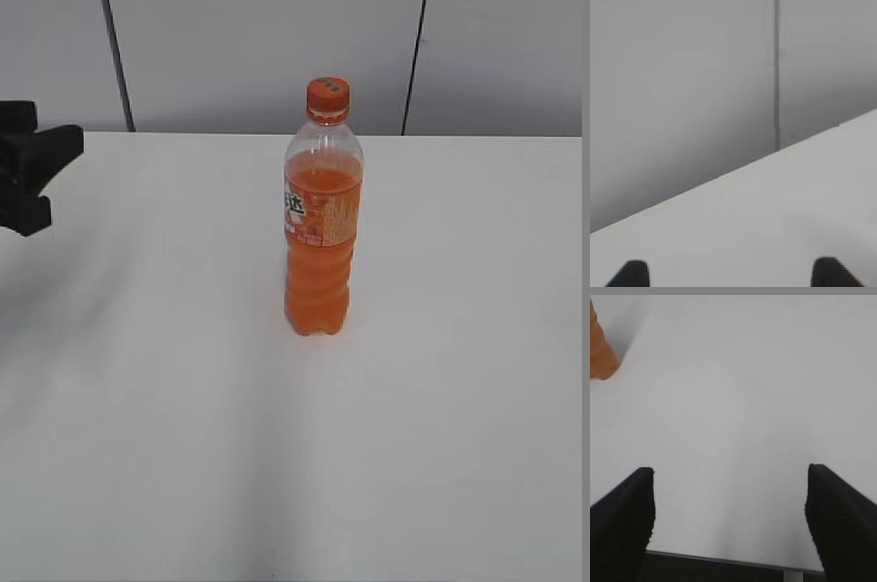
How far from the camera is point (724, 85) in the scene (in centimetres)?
54.0

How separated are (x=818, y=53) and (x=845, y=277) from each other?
542 millimetres

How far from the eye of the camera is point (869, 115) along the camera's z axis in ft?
2.084

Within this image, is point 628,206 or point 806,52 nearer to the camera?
point 628,206

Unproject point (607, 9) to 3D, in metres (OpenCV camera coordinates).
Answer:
(-0.115, -0.121, 0.423)

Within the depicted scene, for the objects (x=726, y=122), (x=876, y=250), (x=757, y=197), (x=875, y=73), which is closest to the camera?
(x=876, y=250)

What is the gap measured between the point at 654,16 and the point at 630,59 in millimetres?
48

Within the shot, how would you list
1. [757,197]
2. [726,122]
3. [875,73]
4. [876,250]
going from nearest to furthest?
[876,250]
[757,197]
[726,122]
[875,73]

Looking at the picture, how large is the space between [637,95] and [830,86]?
0.299m

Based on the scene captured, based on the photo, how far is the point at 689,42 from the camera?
489 mm

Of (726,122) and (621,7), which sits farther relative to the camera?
(726,122)

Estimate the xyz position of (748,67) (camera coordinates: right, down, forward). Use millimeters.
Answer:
(18, -90, 552)

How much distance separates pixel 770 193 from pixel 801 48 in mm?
211

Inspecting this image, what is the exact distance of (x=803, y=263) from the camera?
0.389 m

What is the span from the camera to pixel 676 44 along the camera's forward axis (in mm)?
480

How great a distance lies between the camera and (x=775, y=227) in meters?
0.434

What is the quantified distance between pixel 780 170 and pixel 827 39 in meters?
0.205

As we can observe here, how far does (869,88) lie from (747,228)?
0.374 meters

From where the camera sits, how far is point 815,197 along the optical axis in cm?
47.4

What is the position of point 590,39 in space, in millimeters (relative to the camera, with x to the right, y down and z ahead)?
(-130, -95, 422)

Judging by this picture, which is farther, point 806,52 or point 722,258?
point 806,52

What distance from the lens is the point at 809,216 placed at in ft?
1.464

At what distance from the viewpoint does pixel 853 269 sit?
38.0cm
